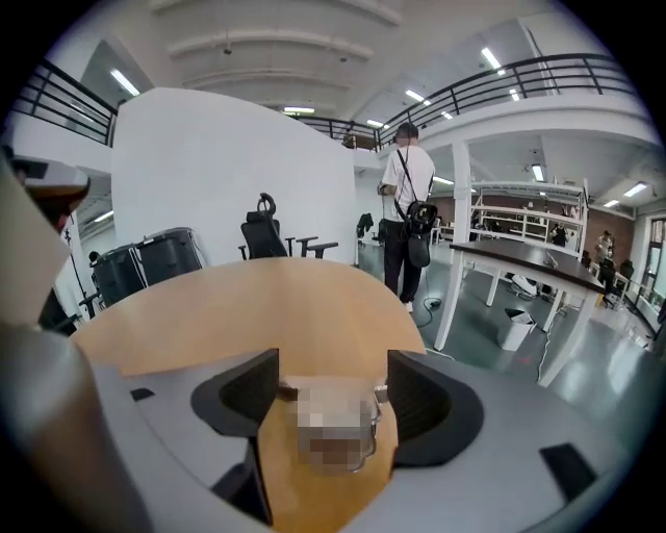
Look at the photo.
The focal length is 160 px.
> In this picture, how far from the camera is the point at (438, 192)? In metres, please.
about 5.939m
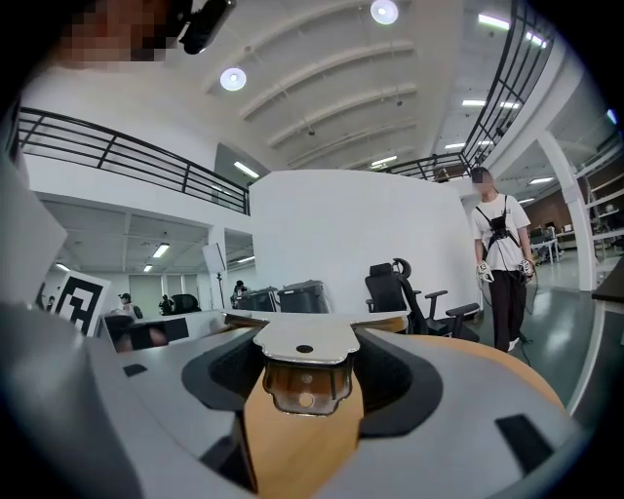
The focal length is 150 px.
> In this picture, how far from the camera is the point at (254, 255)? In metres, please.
about 3.115m
